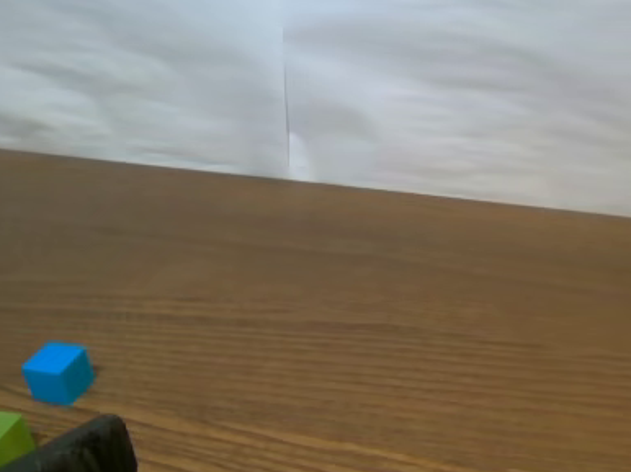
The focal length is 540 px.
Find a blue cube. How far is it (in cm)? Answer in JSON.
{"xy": [58, 373], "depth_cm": 32.0}
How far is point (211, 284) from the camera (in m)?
0.458
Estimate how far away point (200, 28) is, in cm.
58.2
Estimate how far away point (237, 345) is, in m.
0.392
